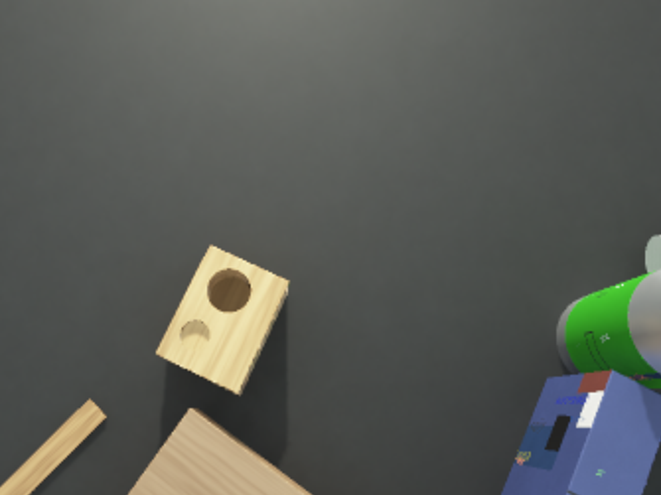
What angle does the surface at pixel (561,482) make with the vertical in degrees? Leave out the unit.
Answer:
1
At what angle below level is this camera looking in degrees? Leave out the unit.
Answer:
76
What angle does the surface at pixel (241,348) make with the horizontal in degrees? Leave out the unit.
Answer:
0
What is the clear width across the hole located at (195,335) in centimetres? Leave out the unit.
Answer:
1.8
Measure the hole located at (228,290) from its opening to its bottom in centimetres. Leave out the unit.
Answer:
2.9
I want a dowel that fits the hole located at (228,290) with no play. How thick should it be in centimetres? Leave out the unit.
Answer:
2.7
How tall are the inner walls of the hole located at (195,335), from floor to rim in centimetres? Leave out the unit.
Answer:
0.4
